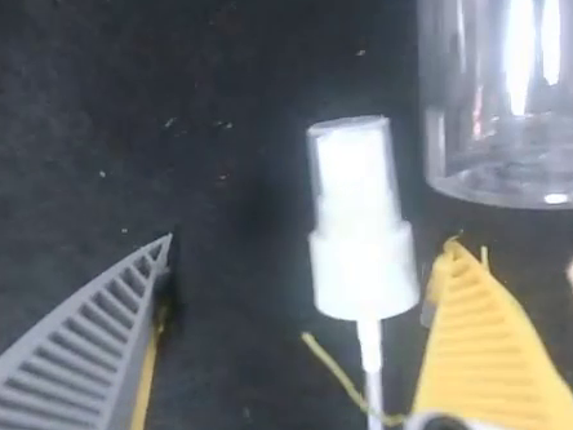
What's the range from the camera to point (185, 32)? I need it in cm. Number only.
14.0
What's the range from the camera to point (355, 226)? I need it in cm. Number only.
13.2
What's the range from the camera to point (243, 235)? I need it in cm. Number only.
15.3
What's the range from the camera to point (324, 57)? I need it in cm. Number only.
14.2
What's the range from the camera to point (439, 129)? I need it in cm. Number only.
14.2
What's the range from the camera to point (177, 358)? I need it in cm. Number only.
16.1
